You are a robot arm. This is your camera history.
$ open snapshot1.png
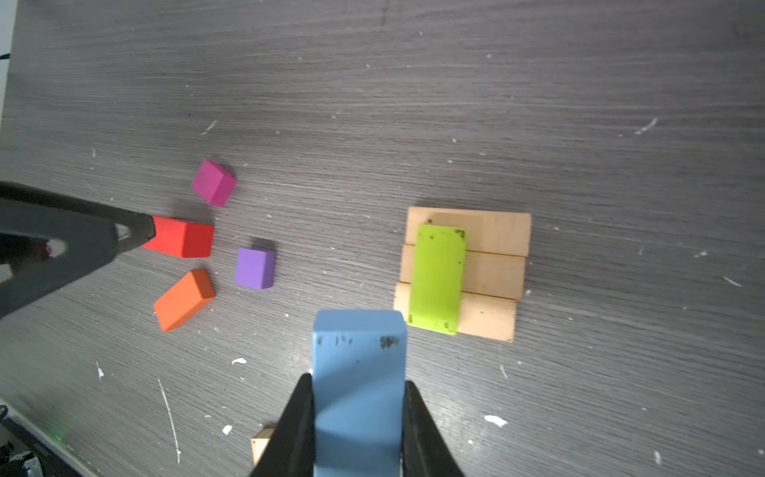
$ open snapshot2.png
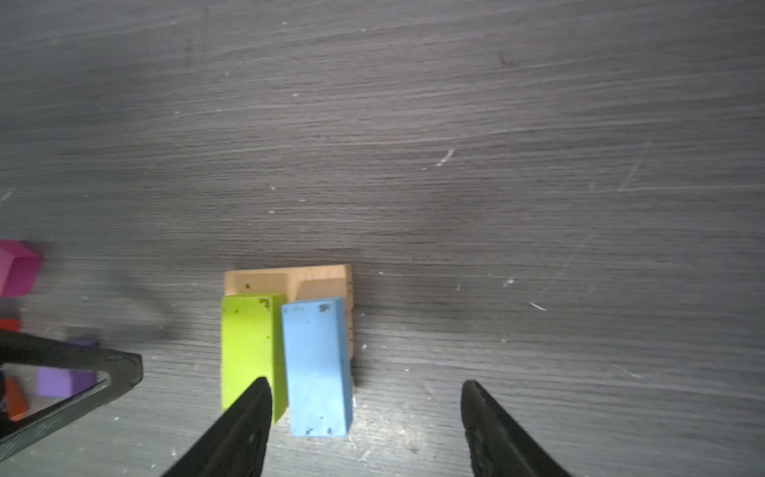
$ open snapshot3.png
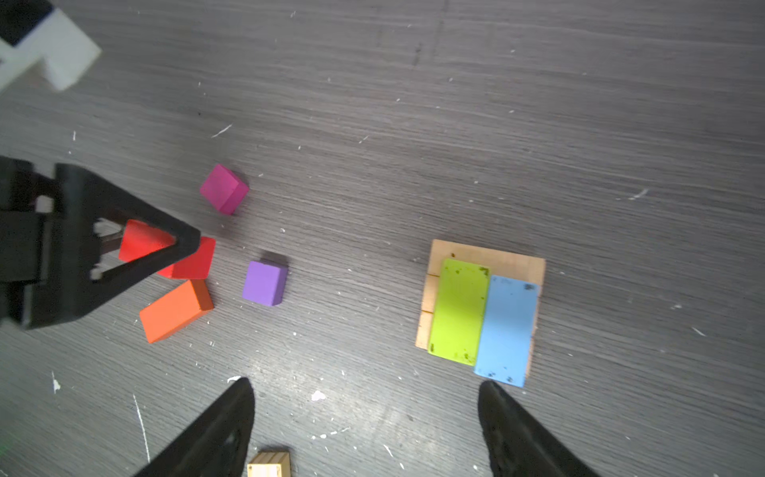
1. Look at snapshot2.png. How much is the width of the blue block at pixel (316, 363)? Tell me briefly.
Measured across, the blue block at pixel (316, 363) comes to 3.2 cm.
